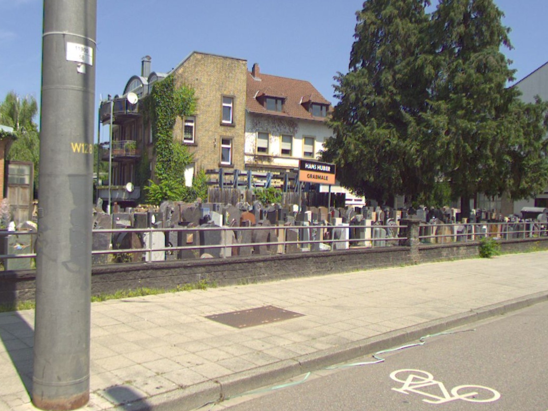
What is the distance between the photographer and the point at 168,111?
3668 centimetres

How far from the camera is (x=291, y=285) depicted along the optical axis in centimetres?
876

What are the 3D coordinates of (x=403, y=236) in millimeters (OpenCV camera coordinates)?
(2956, 695, 12769)

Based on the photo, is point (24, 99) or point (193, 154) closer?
point (193, 154)

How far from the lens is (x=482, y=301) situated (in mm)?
8621

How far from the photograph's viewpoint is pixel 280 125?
139 feet

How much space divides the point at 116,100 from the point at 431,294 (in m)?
35.4

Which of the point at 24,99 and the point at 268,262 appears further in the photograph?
the point at 24,99

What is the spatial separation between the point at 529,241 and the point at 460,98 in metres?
8.81

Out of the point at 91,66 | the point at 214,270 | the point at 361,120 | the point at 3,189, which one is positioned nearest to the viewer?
the point at 91,66

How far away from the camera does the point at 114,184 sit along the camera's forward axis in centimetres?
4693

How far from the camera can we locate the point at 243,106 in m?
40.4

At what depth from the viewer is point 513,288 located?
1001 centimetres

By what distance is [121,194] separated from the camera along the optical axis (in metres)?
39.3

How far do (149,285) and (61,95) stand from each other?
427cm

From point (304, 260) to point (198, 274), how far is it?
2610 millimetres

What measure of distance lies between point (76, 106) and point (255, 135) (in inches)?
1494

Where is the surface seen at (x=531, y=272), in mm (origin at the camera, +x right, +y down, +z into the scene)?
(5619, 1440, 12524)

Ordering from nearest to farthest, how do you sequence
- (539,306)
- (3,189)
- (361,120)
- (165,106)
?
(539,306), (3,189), (361,120), (165,106)

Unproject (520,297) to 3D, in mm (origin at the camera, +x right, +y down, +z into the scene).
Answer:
(3955, 1457, 9171)

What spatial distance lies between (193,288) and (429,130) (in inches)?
807

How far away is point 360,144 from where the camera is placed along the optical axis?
1132 inches
